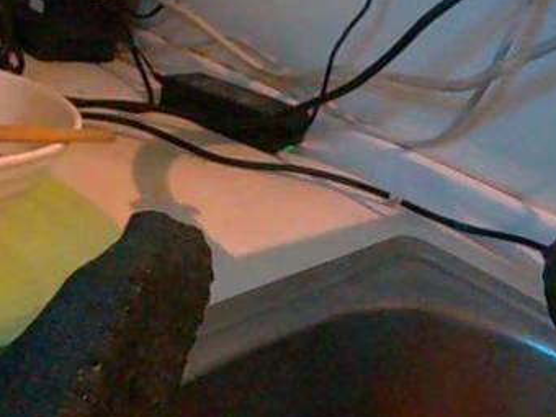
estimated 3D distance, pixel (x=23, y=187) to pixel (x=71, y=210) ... 6.7 cm
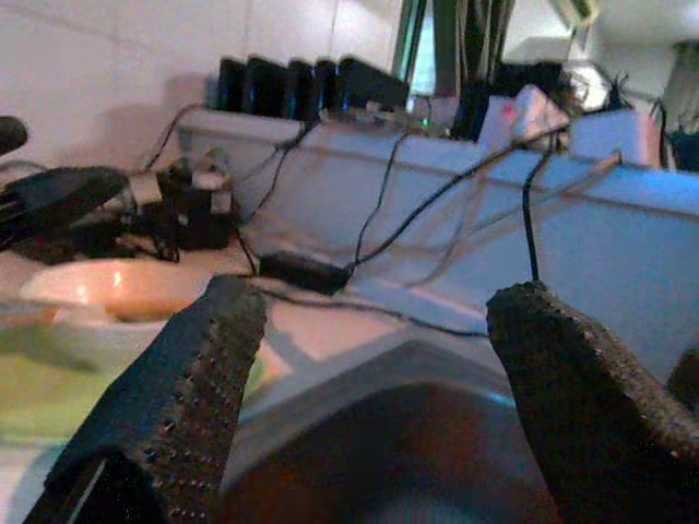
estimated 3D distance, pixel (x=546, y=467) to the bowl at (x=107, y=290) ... 43.1 cm
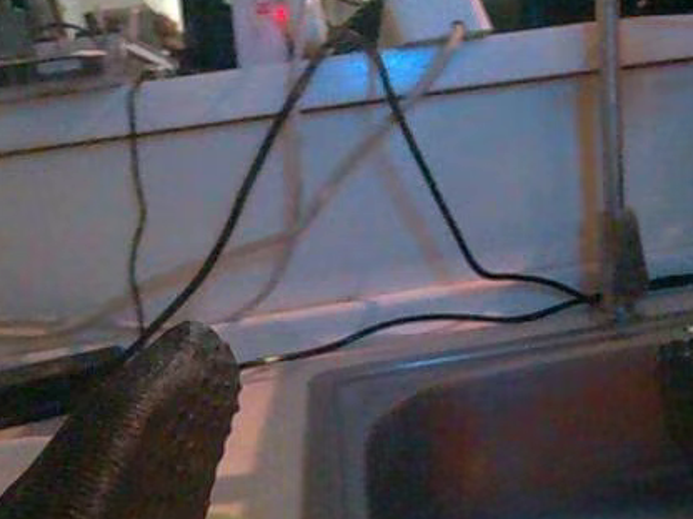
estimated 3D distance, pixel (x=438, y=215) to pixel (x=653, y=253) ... 20.3 cm
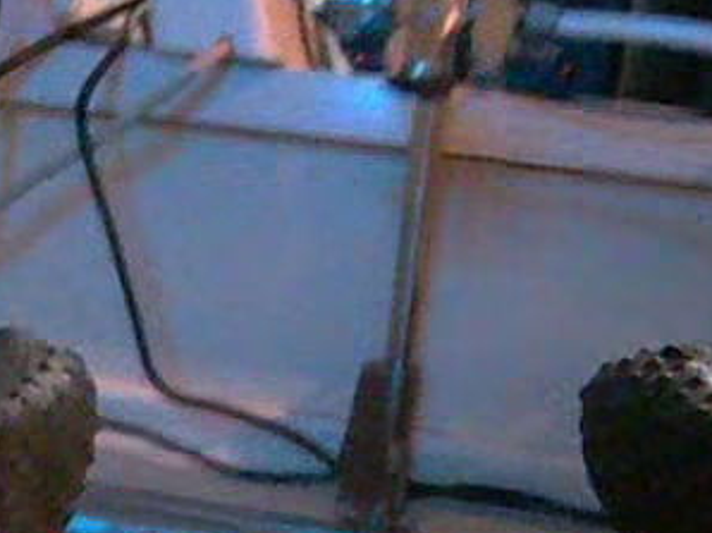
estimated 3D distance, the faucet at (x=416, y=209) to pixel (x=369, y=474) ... 13.6 cm
